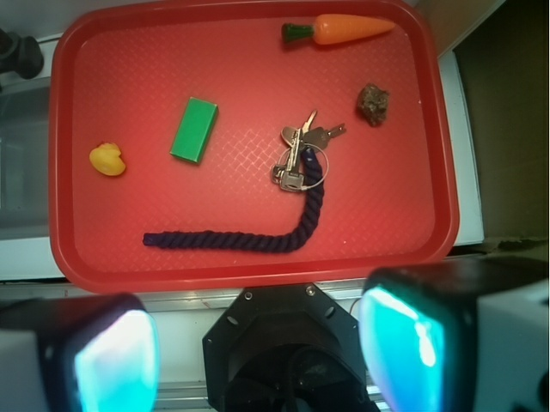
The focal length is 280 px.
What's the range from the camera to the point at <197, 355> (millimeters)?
That's 281 millimeters.
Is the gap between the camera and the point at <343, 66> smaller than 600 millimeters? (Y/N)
Y
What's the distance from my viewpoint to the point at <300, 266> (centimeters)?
About 27.4 centimeters.
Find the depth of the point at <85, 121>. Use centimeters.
It's about 28.9 centimeters away.
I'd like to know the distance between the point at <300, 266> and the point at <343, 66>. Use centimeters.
About 21.6 centimeters, straight-line.
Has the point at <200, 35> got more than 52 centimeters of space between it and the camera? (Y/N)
N
